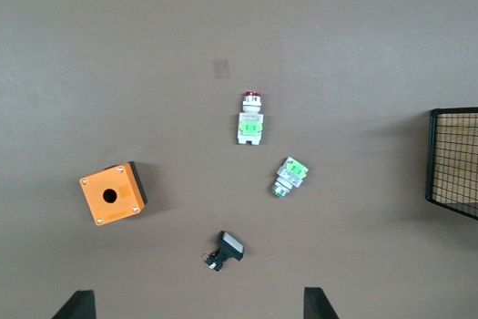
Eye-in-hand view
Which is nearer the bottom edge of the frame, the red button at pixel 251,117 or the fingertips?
the fingertips

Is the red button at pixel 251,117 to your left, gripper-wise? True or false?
false

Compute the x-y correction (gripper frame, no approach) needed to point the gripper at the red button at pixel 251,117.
2.1 in right, 4.0 in up

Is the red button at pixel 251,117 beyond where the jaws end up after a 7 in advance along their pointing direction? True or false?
true

